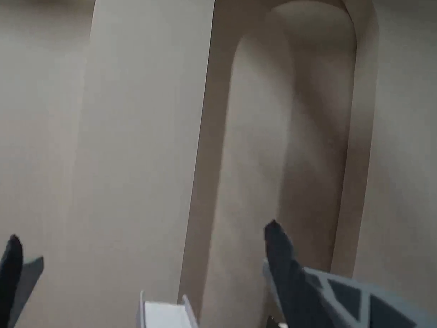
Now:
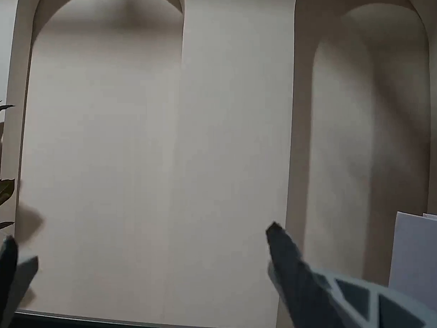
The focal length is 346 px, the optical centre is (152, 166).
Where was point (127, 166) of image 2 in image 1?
[30, 154]
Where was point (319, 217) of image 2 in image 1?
[227, 217]
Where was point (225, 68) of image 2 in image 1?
[136, 56]
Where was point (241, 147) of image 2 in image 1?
[146, 142]
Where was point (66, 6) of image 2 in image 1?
out of view
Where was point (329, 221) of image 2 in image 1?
[237, 221]
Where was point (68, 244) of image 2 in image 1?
out of view
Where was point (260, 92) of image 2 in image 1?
[171, 84]
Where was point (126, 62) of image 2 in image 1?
[35, 40]
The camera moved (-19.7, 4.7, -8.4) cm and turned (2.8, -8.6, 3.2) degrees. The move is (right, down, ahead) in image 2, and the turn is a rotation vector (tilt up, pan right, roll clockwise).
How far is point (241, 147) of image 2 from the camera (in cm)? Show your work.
In image 1: (146, 142)
Lens distortion: small
With the camera's turn undone = (146, 142) rotated by (-2.8, 8.6, -3.2) degrees = (197, 158)
Disparity in x = 197 − 241 = -44 px
Pixels from centre = 197 − 152 = 45 px
Depth = (focal length × move right − pixels from centre × move ahead) / disparity = (346 × (-19.7) − 45 × (-8.4)) / (-44) = (-6816.2 − (-378)) / (-44) = -6438.2 / (-44) = 146.3 cm
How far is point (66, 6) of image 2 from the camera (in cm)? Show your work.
In image 1: out of view, so can't triangulate
Depth ≈ 176.1 cm
